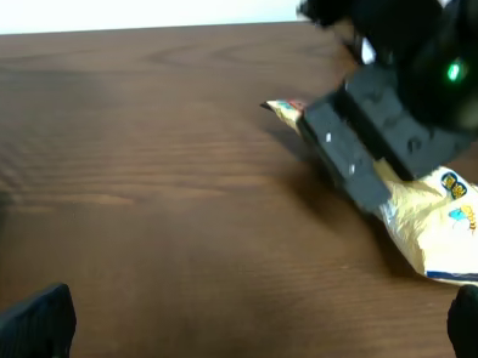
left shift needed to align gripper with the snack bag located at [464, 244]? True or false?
false
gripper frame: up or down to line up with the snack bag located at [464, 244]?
down
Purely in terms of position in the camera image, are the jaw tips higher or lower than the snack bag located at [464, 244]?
lower
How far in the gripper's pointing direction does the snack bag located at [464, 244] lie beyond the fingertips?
12.4 cm
